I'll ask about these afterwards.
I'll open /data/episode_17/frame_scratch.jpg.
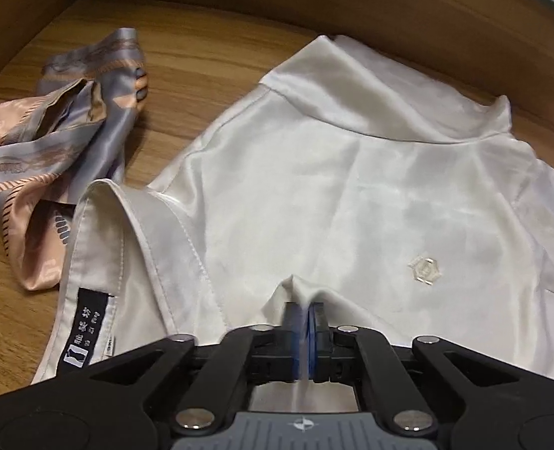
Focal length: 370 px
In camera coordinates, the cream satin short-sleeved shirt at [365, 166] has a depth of 0.251 metres.
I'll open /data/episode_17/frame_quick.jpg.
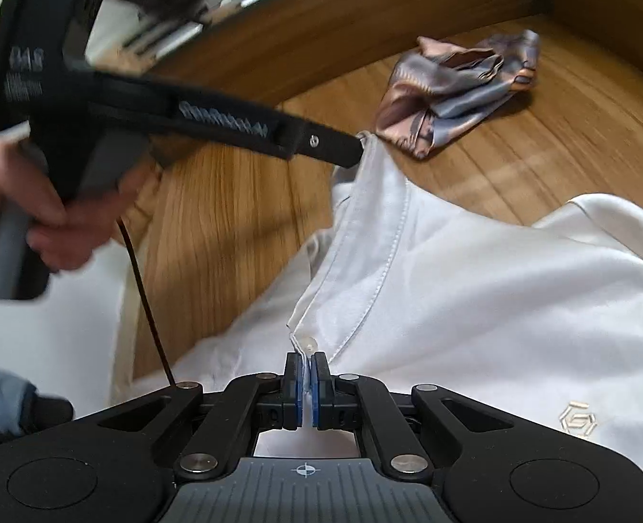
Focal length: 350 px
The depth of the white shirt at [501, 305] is 0.152 metres.
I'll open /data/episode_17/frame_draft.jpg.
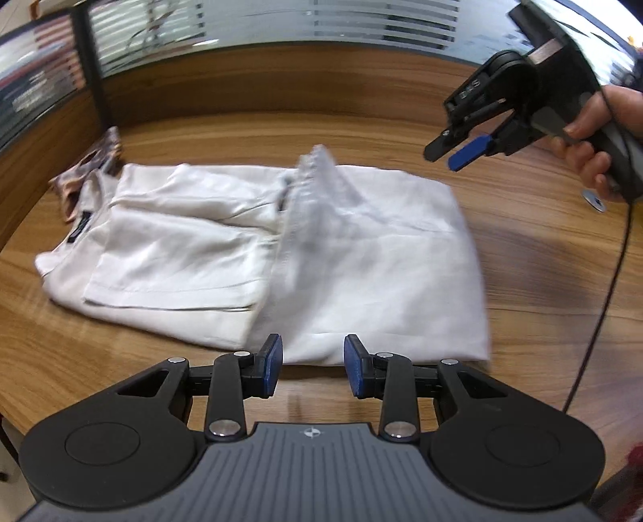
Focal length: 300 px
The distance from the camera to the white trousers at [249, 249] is 0.265 metres.
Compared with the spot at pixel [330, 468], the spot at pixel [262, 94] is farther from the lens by 0.449 metres.
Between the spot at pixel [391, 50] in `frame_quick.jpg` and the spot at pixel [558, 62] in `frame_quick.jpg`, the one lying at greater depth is the spot at pixel [391, 50] in `frame_quick.jpg`.
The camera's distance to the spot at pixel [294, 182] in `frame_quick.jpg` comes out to 0.324 metres.
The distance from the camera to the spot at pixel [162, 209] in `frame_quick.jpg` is 0.397 metres.
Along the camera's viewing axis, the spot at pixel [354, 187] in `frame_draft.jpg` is 0.318 metres out.
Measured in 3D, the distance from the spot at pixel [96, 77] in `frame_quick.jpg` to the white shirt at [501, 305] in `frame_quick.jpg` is 0.192 metres.
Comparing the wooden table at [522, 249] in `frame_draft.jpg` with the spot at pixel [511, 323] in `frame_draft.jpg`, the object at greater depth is the wooden table at [522, 249] in `frame_draft.jpg`.
